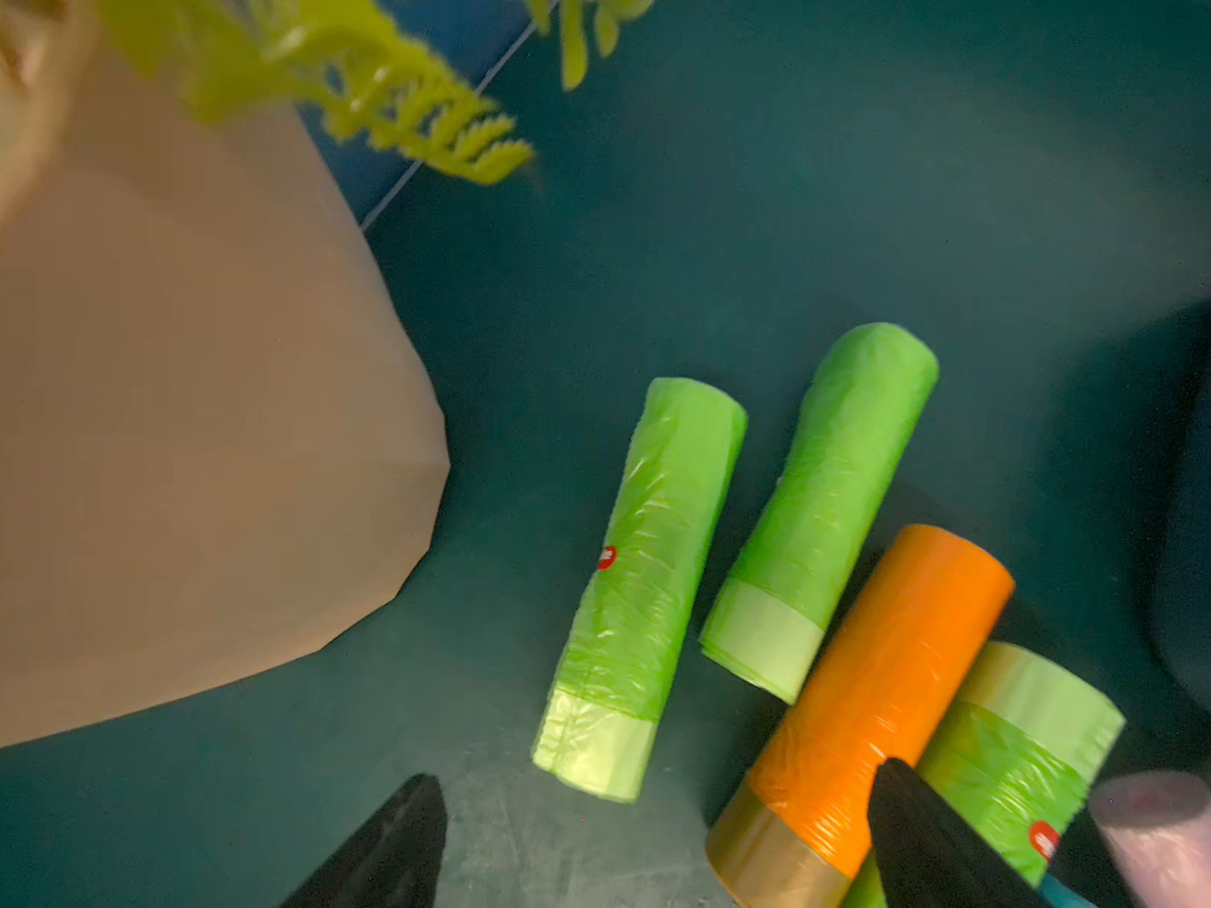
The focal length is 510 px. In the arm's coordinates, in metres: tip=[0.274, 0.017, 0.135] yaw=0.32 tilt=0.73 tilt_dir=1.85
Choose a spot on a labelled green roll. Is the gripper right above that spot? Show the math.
Labelled green roll: pixel (1028, 729)
Where the gripper would land: (638, 706)
Offset right in the picture ≈ 0.133 m
Offset up in the picture ≈ -0.006 m
Picture right, in the arm's axes = (cos(yaw), sin(yaw)) = (cos(0.32), sin(0.32)) = (0.949, 0.315)
Picture up, in the arm's axes = (-sin(yaw), cos(yaw)) = (-0.315, 0.949)
Move = offset right × picture right + offset up × picture up = 0.133 × (0.949, 0.315) + (-0.006) × (-0.315, 0.949) = (0.128, 0.036) m
Goal = tip + move = (0.274, 0.017) + (0.128, 0.036) = (0.402, 0.053) m
Distance to move = √(0.128² + 0.036²) = 0.133 m
Lined up (within 0.02 m)? 0.133 ≥ 0.02, so no
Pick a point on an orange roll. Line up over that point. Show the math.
Orange roll: pixel (897, 660)
Where the gripper would land: (638, 706)
Offset right in the picture ≈ 0.093 m
Offset up in the picture ≈ 0.014 m
Picture right, in the arm's axes = (cos(yaw), sin(yaw)) = (cos(0.32), sin(0.32)) = (0.949, 0.315)
Picture up, in the arm's axes = (-sin(yaw), cos(yaw)) = (-0.315, 0.949)
Move = offset right × picture right + offset up × picture up = 0.093 × (0.949, 0.315) + 0.014 × (-0.315, 0.949) = (0.084, 0.043) m
Goal = tip + move = (0.274, 0.017) + (0.084, 0.043) = (0.358, 0.060) m
Distance to move = √(0.084² + 0.043²) = 0.094 m
Lined up before the move (within 0.02 m)? 0.094 ≥ 0.02, so no
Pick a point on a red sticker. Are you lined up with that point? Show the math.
Red sticker: pixel (1044, 837)
Where the gripper would land: (638, 706)
Offset right in the picture ≈ 0.134 m
Offset up in the picture ≈ -0.038 m
Picture right, in the arm's axes = (cos(yaw), sin(yaw)) = (cos(0.32), sin(0.32)) = (0.949, 0.315)
Picture up, in the arm's axes = (-sin(yaw), cos(yaw)) = (-0.315, 0.949)
Move = offset right × picture right + offset up × picture up = 0.134 × (0.949, 0.315) + (-0.038) × (-0.315, 0.949) = (0.139, 0.006) m
Goal = tip + move = (0.274, 0.017) + (0.139, 0.006) = (0.413, 0.023) m
Distance to move = √(0.139² + 0.006²) = 0.139 m
Lined up (within 0.02 m)? 0.139 ≥ 0.02, so no
